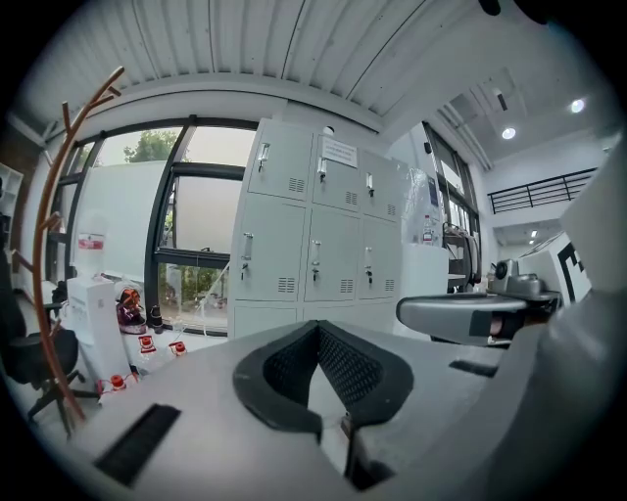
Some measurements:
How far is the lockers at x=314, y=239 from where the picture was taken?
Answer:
0.659 m
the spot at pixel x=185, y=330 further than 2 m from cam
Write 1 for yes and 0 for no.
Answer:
0
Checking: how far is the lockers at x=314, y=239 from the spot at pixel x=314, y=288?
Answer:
0.220 m
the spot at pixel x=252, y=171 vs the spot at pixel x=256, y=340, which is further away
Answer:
the spot at pixel x=252, y=171
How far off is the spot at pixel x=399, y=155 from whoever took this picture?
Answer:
1.550 m
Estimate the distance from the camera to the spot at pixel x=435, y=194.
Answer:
1.634 m
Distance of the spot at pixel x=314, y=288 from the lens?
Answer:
0.647 m
